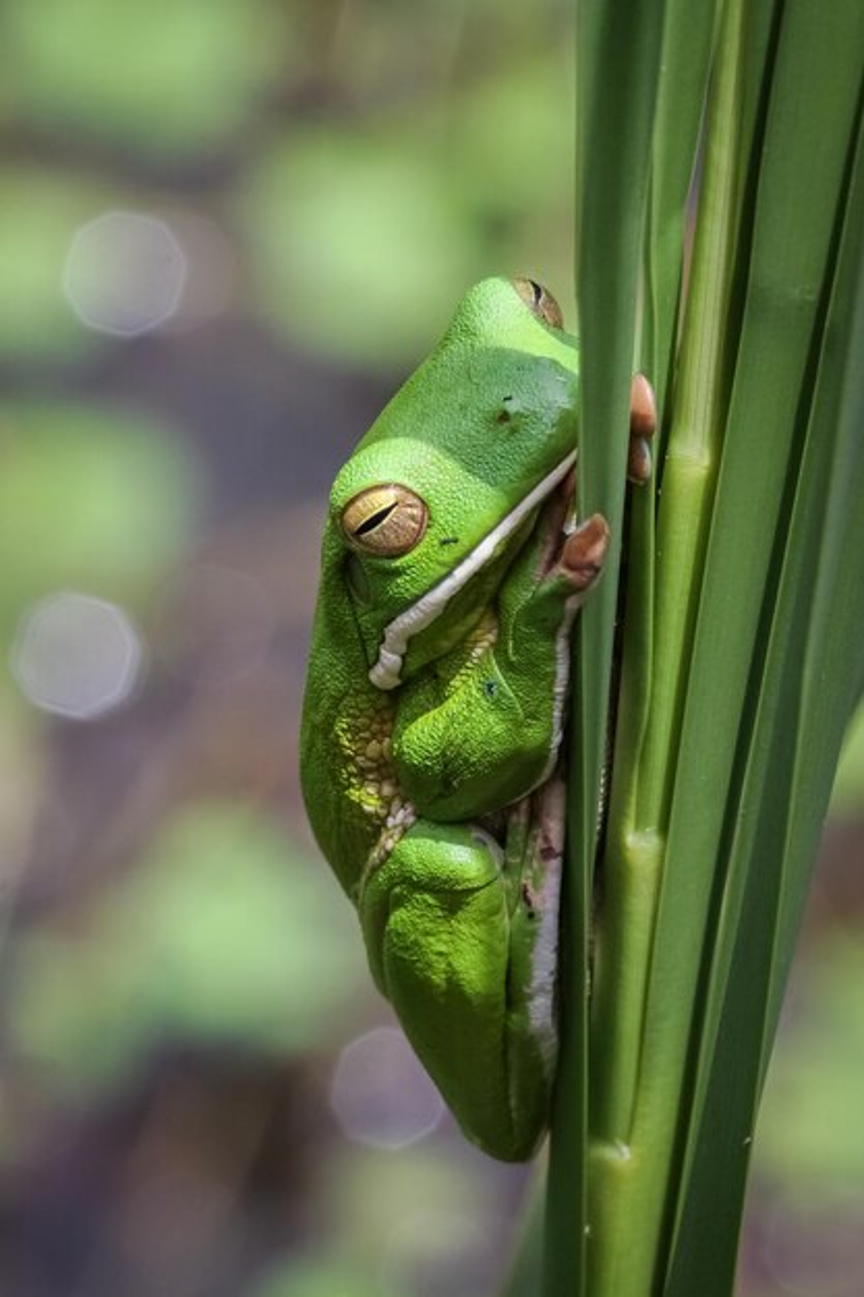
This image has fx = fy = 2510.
Going straight from the green tree frog at (456, 701) to the spot at (838, 42) covers 0.077 m.
The depth at the green tree frog is 0.214 m.
From where the picture was taken, the spot at (813, 218) is about 0.157 m away.
The spot at (838, 42) has a depth from the camera of 0.153 m.
In camera coordinates, the spot at (788, 241) has a depth of 0.157 m.
From where the picture was taken, the spot at (653, 682) is about 0.167 m away.
